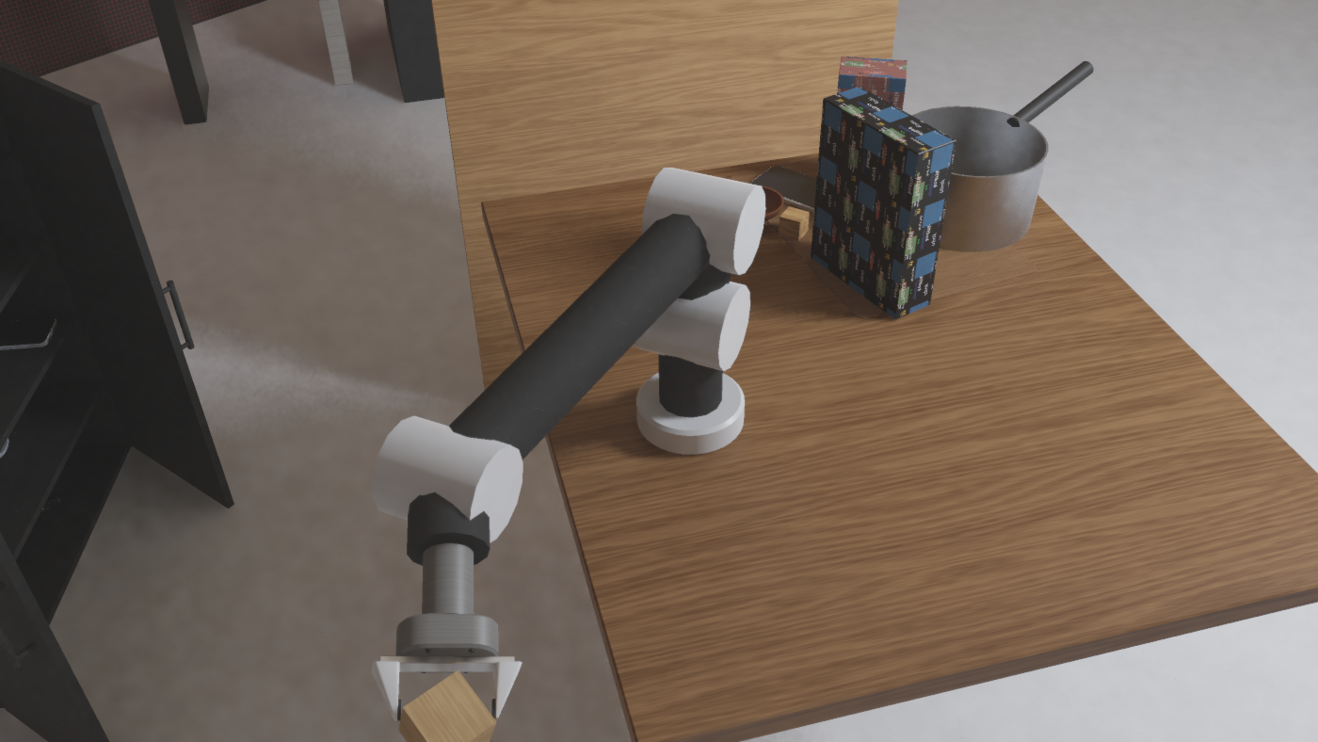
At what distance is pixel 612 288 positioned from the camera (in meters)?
1.121

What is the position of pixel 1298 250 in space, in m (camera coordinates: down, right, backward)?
(-0.283, 1.494, -2.780)

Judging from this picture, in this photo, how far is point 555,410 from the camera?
42.41 inches

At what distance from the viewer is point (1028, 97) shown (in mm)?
3408

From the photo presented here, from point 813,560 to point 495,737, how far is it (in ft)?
2.682

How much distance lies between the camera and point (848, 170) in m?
1.448

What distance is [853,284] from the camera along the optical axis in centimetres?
152.3

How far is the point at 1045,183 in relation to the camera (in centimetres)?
303.3

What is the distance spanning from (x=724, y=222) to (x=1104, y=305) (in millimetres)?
605

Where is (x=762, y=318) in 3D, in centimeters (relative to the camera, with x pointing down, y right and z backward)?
(-6.5, 12.8, -148.3)

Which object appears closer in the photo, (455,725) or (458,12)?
(455,725)

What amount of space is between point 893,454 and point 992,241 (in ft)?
1.439

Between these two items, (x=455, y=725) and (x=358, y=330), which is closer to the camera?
(x=455, y=725)

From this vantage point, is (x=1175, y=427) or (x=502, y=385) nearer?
(x=502, y=385)

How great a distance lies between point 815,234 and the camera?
155.6 centimetres

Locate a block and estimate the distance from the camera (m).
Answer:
(794,223), 1.604 m

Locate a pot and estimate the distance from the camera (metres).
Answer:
[995, 152], 1.689 metres

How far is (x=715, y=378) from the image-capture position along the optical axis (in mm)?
1268

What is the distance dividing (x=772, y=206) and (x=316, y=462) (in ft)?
3.534
